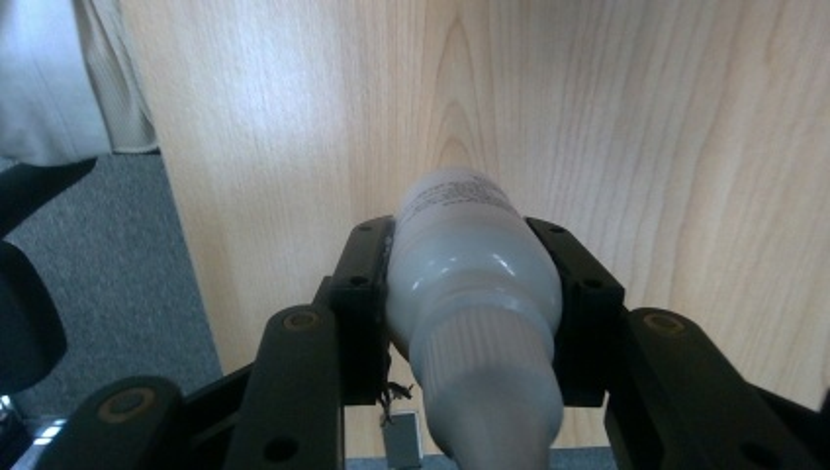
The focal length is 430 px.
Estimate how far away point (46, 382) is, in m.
1.002
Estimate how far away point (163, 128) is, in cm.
17.8
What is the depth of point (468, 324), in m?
0.064
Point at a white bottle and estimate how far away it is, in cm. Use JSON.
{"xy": [474, 304], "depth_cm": 6.7}
